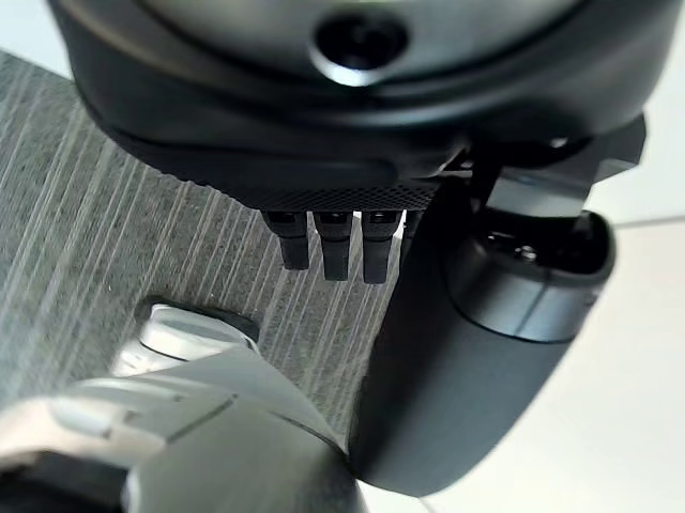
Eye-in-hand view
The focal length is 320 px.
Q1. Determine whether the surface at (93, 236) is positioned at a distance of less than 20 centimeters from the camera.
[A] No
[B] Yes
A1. A

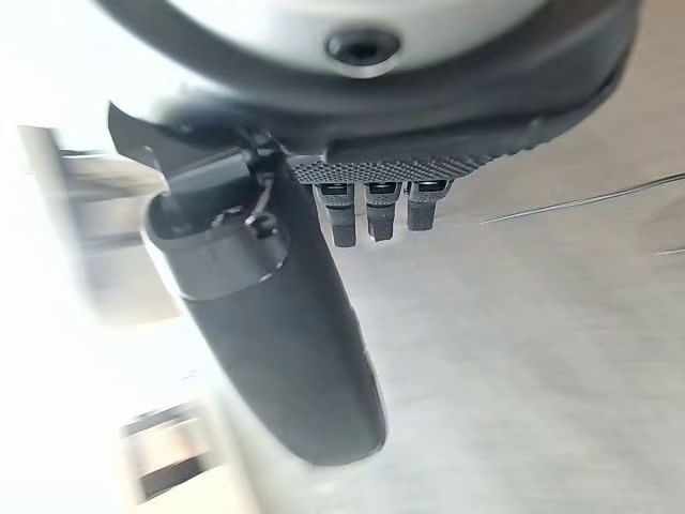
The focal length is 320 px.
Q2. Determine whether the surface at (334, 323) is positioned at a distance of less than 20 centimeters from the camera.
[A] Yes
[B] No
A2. A

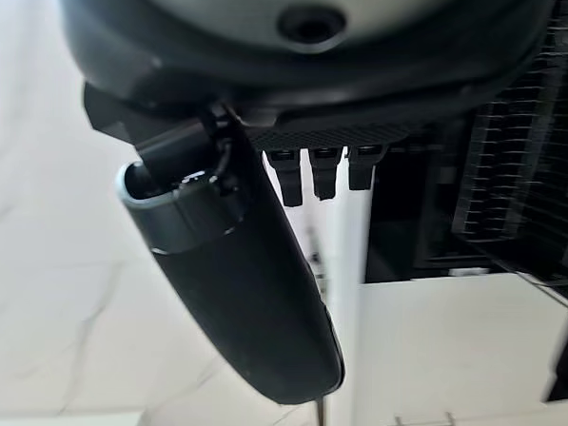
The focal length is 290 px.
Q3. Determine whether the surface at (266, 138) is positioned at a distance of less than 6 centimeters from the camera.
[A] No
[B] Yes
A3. A

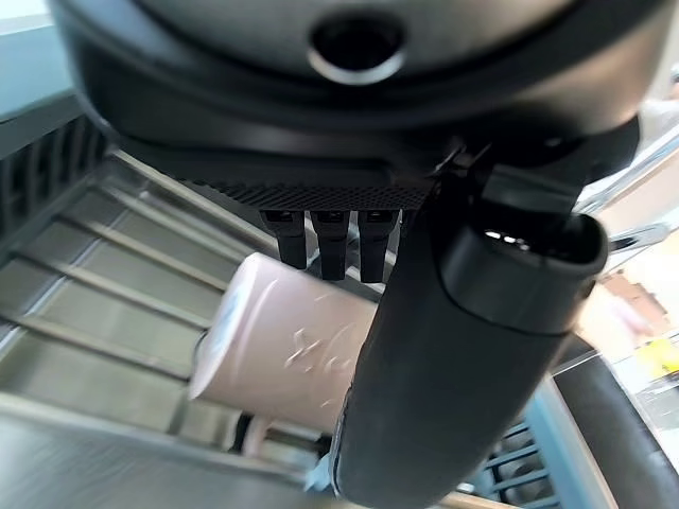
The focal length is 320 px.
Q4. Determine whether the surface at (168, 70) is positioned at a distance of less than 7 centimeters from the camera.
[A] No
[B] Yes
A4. B

